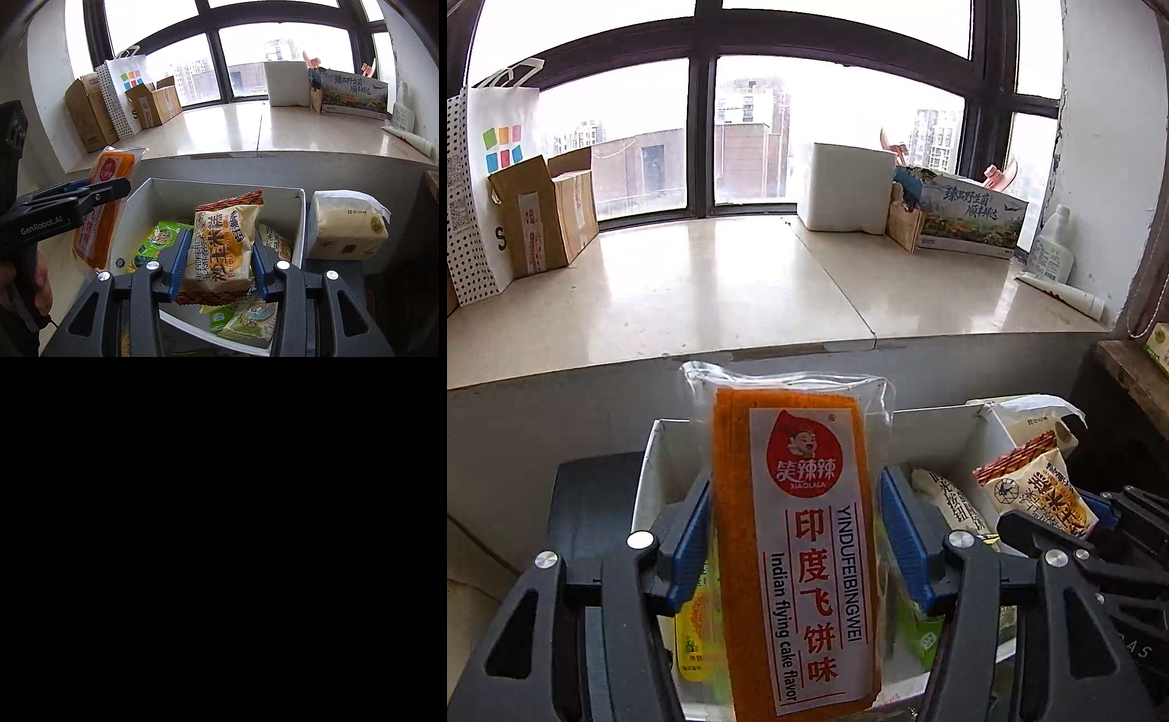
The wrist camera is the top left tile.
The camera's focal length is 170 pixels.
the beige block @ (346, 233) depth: 18.2 cm
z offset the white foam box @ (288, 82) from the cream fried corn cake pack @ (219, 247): 37.5 cm
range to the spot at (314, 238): 21.4 cm
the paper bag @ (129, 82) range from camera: 60.3 cm
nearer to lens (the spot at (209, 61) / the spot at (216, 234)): the spot at (216, 234)
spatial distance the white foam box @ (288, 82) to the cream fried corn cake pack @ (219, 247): 61.7 cm
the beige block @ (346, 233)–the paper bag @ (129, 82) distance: 92.6 cm
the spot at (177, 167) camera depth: 38.1 cm
